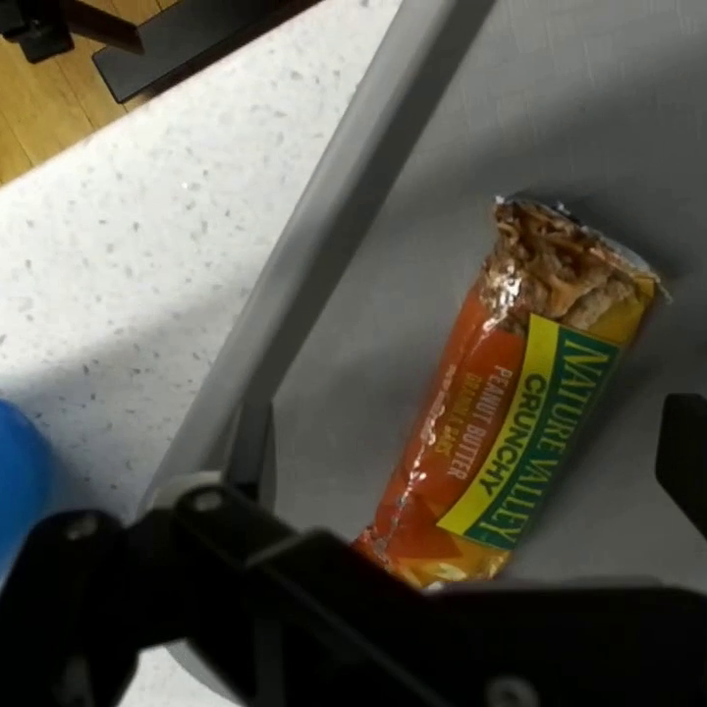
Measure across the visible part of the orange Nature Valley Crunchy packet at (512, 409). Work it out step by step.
Physical span ≈ 4.0 cm
Edges: (435, 376), (573, 435)
Span in pixels = √((573 − 435)² + (435 − 376)²) = 150 px
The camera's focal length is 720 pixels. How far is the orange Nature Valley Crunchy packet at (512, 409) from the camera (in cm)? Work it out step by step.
Distance from the camera = focal length × physical span / span in pixels = 720 × 4.0 / 150 = 19.2 cm
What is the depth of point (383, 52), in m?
0.180
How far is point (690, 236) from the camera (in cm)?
19.9
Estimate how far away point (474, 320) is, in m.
0.193
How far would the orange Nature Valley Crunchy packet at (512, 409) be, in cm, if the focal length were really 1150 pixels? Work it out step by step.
Distance from the camera = focal length × physical span / span in pixels = 1150 × 4.0 / 150 = 30.7 cm
